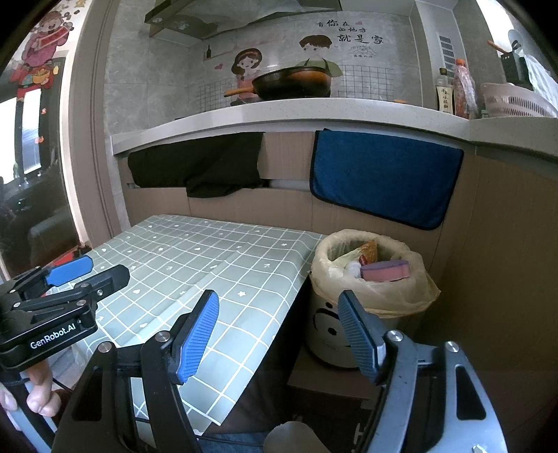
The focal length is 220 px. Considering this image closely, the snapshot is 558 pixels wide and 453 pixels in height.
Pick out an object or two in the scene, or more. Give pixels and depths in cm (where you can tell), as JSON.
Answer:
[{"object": "orange wrapper", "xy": [369, 250], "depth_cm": 47.2}, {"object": "purple-and-pink sponge", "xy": [384, 270], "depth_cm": 35.3}, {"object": "white trash bin", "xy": [328, 335], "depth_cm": 41.2}, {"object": "white tissue wad", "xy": [353, 267]}, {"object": "yellowish bag liner", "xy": [412, 300], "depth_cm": 31.5}]

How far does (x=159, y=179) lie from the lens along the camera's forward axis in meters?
0.713

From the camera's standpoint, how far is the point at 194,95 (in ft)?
3.606

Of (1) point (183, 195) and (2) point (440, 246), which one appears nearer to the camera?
(2) point (440, 246)

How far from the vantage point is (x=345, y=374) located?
1.409 ft

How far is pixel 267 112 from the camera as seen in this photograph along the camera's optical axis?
18.40 inches

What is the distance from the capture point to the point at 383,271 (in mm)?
355

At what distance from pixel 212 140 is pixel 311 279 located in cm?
47.3

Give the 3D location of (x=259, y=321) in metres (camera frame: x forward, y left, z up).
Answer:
(0.298, 0.025, -0.127)

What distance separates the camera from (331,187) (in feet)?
1.660

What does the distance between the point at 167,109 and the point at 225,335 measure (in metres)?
1.290

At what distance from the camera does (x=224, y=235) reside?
0.578m

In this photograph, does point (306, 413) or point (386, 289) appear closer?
point (386, 289)

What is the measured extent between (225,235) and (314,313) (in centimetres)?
31.3

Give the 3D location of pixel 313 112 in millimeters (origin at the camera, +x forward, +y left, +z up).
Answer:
(429, -84, 279)

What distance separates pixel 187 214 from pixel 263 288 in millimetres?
507

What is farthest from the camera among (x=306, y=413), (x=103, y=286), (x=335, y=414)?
(x=306, y=413)

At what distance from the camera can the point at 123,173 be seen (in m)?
0.814
